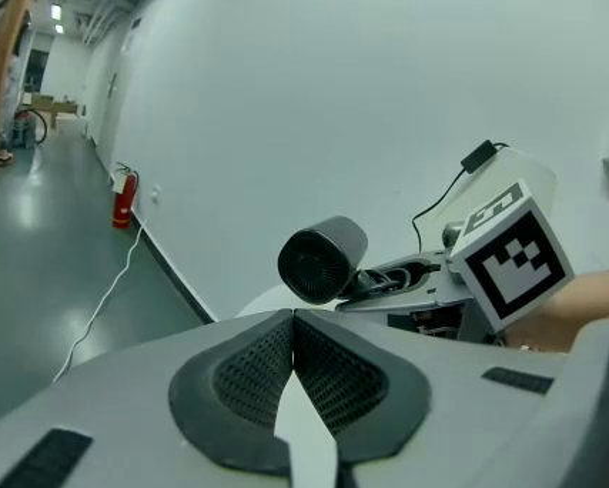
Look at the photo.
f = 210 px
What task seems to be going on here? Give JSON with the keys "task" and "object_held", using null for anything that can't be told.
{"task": null, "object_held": null}

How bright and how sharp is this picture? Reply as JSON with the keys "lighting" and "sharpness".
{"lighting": "indoor, fairly even", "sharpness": "somewhat soft"}

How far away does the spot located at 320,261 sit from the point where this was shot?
19.0 cm

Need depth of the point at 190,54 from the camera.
83.2 cm

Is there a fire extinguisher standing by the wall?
Yes, a red one.

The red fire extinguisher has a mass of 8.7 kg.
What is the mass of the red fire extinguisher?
The red fire extinguisher has a mass of 8.7 kg.

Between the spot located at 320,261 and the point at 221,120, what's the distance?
87.5 cm

